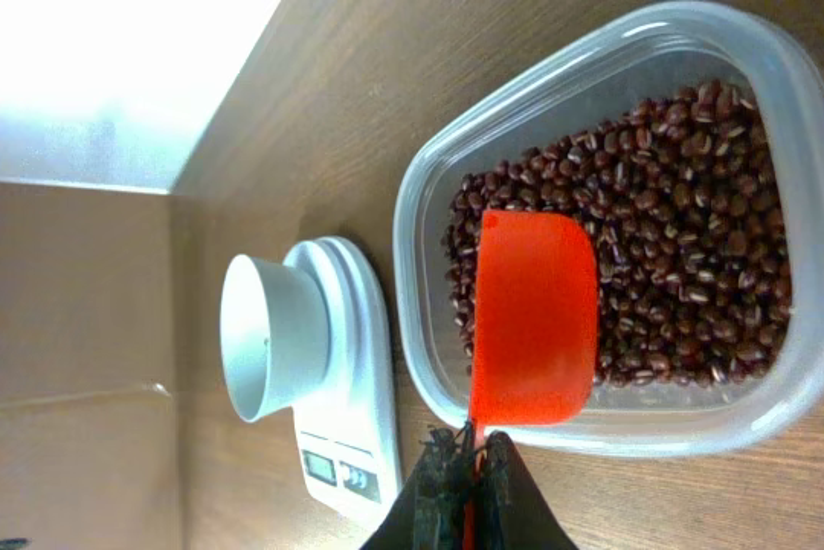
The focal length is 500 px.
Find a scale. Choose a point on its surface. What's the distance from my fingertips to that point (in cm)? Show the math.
Where the fingertips would meet: pixel (478, 456), depth ≈ 9.5 cm
Scale: pixel (325, 376), depth ≈ 35.7 cm
Ahead = object depth − fingertip depth = 35.7 − 9.5 = 26.2 cm
Right of the fingertips ≈ -11.1 cm
Down from the fingertips ≈ 3.9 cm
Total distance = √(ahead² + right² + down²) = √(26.2² + (-11.1)² + 3.9²) = 28.7 cm
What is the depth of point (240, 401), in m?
0.376
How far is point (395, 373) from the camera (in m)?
0.361
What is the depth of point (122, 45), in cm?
59.4
